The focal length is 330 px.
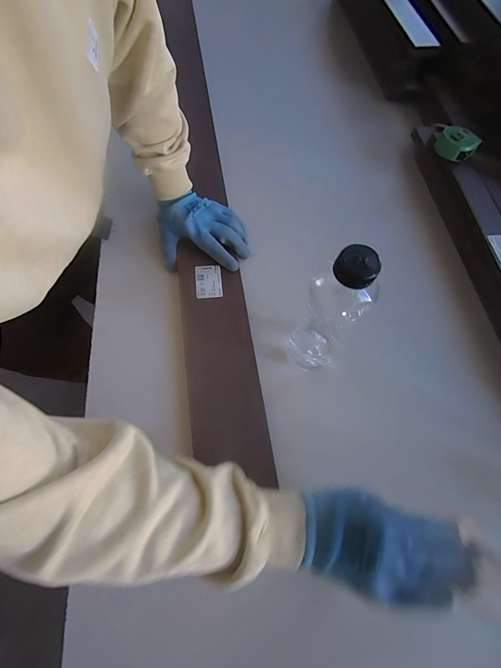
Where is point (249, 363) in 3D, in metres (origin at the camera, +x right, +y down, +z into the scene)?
(-0.002, 0.041, 0.466)

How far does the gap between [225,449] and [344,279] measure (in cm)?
25.8

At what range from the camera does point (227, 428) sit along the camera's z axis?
433mm

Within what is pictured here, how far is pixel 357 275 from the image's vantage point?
0.300 m

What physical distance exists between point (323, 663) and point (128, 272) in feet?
1.860

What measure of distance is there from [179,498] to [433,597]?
25.9cm

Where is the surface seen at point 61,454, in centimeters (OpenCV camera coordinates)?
(-13.7, 8.7, 24.1)

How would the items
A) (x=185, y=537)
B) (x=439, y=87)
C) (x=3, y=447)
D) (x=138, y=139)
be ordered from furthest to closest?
(x=439, y=87)
(x=138, y=139)
(x=185, y=537)
(x=3, y=447)

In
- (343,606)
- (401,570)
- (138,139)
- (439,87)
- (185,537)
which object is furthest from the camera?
(439,87)

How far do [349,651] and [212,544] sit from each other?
0.211 meters

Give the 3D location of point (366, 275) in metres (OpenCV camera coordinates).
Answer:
(0.105, -0.053, 0.299)

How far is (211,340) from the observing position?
0.483 metres

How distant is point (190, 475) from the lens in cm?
31.0

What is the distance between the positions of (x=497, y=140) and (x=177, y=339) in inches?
27.97

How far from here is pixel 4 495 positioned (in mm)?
201

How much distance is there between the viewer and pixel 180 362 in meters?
0.481

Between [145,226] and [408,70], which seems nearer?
[145,226]

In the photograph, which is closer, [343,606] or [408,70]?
[343,606]

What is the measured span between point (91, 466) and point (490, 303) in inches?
23.98

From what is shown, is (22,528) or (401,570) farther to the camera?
(401,570)

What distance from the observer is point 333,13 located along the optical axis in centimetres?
101.8

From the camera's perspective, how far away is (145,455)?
0.295 m

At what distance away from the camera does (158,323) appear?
0.538 metres
